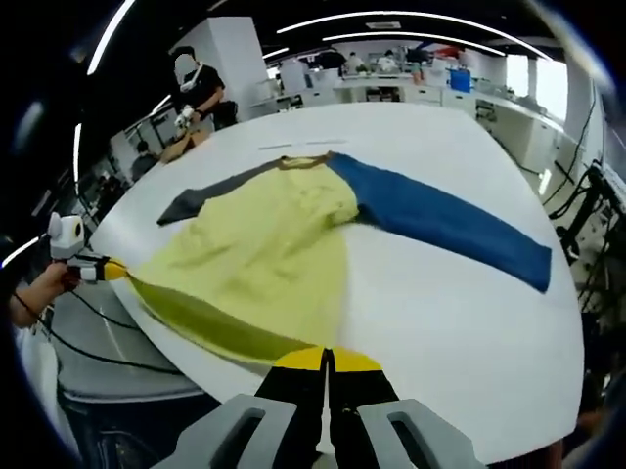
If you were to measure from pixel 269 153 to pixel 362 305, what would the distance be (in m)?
0.50

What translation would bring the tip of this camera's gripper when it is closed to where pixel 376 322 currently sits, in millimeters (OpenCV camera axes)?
(38, 13, 56)

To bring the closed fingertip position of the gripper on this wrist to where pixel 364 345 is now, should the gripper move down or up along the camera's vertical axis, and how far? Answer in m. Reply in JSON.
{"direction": "down", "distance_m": 0.030}

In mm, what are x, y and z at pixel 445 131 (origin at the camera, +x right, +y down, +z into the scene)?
(373, -367, 476)

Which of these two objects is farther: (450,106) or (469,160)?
(450,106)

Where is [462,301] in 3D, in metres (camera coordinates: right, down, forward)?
(0.143, 0.052, 0.175)

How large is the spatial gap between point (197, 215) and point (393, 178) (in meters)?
0.40

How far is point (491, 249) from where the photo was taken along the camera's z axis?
0.654 ft

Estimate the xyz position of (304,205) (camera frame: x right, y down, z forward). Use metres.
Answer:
(-0.029, -0.070, 0.314)

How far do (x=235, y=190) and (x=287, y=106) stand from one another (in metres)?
3.25

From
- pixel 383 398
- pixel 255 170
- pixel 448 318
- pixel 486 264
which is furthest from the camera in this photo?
pixel 255 170

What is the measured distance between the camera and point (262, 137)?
683mm

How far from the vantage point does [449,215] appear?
0.25 meters

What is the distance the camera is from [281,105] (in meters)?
2.71

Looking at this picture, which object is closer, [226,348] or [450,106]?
[226,348]

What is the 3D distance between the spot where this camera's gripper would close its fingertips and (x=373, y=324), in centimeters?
6.7

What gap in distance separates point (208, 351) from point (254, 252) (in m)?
0.14

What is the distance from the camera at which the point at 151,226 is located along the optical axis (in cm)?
43.8

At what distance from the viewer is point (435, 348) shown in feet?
0.50

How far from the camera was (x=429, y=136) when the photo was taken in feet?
1.49

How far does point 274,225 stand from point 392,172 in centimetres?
22.7

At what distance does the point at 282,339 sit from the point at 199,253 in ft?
0.70

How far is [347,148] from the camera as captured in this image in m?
0.45

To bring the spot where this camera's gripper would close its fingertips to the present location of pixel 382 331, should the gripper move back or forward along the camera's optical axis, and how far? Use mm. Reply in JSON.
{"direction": "forward", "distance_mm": 49}

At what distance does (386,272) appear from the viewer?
0.22 metres

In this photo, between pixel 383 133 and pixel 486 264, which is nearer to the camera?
pixel 486 264

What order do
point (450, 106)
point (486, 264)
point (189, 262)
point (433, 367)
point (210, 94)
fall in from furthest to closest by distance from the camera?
point (450, 106), point (210, 94), point (189, 262), point (486, 264), point (433, 367)
